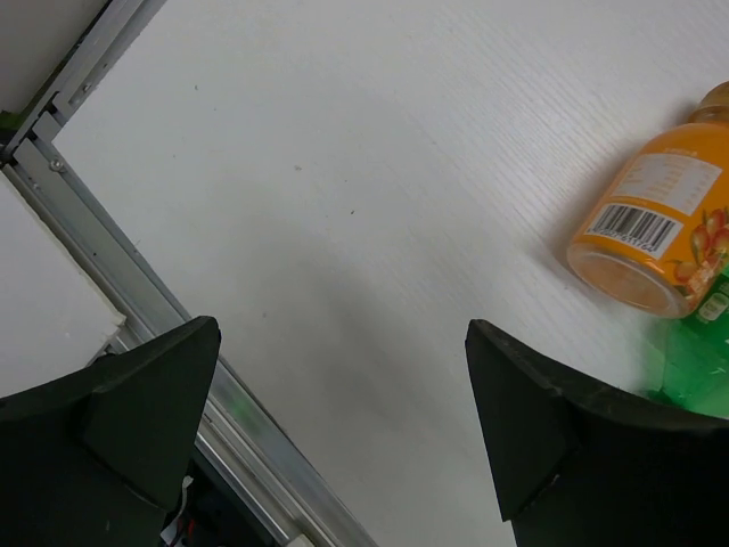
* **the spot at pixel 103,405 depth:** 8.4 cm
* **the spot at pixel 432,258 depth:** 28.9 cm
* **the spot at pixel 238,71 depth:** 30.6 cm
* **the spot at pixel 99,465 depth:** 8.3 cm
* **the spot at pixel 637,311 depth:** 26.5 cm
* **the spot at pixel 336,396 depth:** 31.2 cm
